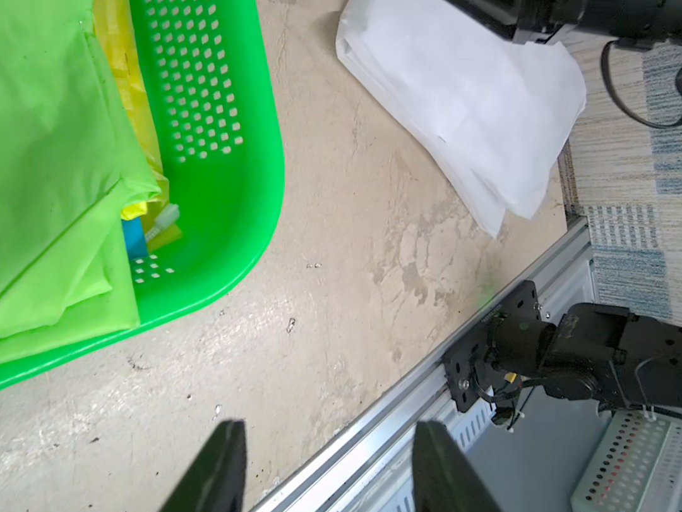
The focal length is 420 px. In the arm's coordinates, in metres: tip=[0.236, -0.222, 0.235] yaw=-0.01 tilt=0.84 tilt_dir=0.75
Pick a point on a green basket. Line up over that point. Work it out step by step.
Green basket: at (206, 31)
Spot straight below the gripper: (117, 310)
Error right in the image ~ 0.025 m
Error up in the image ~ 0.150 m
Image right, in the arm's axes = (cos(yaw), sin(yaw)) = (cos(-0.01), sin(-0.01)) = (1.000, -0.010)
Image up, in the arm's axes = (-sin(yaw), cos(yaw)) = (0.010, 1.000)
Move = error right * image right + error up * image up = 0.025 * (1.000, -0.010) + 0.150 * (0.010, 1.000) = (0.027, 0.150) m
Goal = tip + move = (0.236, -0.222) + (0.027, 0.150) = (0.263, -0.072) m
Distance to move = sqrt(0.027**2 + 0.150**2) = 0.152 m
Lined up before the move (within 0.02 m)? 0.152 >= 0.02, so no
